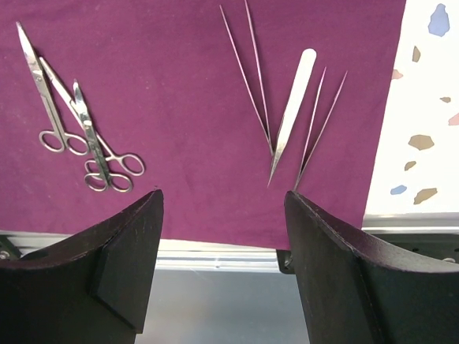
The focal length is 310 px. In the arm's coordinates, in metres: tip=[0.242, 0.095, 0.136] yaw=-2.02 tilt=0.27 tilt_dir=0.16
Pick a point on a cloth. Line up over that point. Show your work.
Cloth: pixel (138, 32)
Where the gripper would land: (249, 87)
Error right in the picture ≈ -0.086 m
Error up in the picture ≈ 0.040 m
Picture right, in the arm's axes = (cos(yaw), sin(yaw)) = (cos(-2.02), sin(-2.02)) = (-0.434, -0.901)
Picture up, in the arm's axes = (-sin(yaw), cos(yaw)) = (0.901, -0.434)
Move = error right × picture right + error up × picture up = -0.086 × (-0.434, -0.901) + 0.040 × (0.901, -0.434) = (0.073, 0.060) m
Target = tip + move = (0.242, 0.095) + (0.073, 0.060) = (0.315, 0.155) m
Distance to move = √(0.073² + 0.060²) = 0.094 m
Lined up before moving (within 0.02 m)? 0.094 ≥ 0.02, so no
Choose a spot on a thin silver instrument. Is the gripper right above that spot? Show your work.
Thin silver instrument: pixel (106, 176)
Where the gripper would land: (249, 87)
Error right in the picture ≈ -0.151 m
Error up in the picture ≈ -0.114 m
Picture right, in the arm's axes = (cos(yaw), sin(yaw)) = (cos(-2.02), sin(-2.02)) = (-0.434, -0.901)
Picture up, in the arm's axes = (-sin(yaw), cos(yaw)) = (0.901, -0.434)
Move = error right × picture right + error up × picture up = -0.151 × (-0.434, -0.901) + (-0.114) × (0.901, -0.434) = (-0.037, 0.186) m
Target = tip + move = (0.242, 0.095) + (-0.037, 0.186) = (0.205, 0.281) m
Distance to move = √((-0.037)² + 0.186²) = 0.190 m
Lined up (within 0.02 m)? 0.190 ≥ 0.02, so no
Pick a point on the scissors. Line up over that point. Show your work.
Scissors: pixel (57, 132)
Where the gripper would land: (249, 87)
Error right in the picture ≈ -0.191 m
Error up in the picture ≈ -0.061 m
Picture right, in the arm's axes = (cos(yaw), sin(yaw)) = (cos(-2.02), sin(-2.02)) = (-0.434, -0.901)
Picture up, in the arm's axes = (-sin(yaw), cos(yaw)) = (0.901, -0.434)
Move = error right × picture right + error up × picture up = -0.191 × (-0.434, -0.901) + (-0.061) × (0.901, -0.434) = (0.028, 0.199) m
Target = tip + move = (0.242, 0.095) + (0.028, 0.199) = (0.270, 0.294) m
Distance to move = √(0.028² + 0.199²) = 0.201 m
Lined up before moving (within 0.02 m)? 0.201 ≥ 0.02, so no
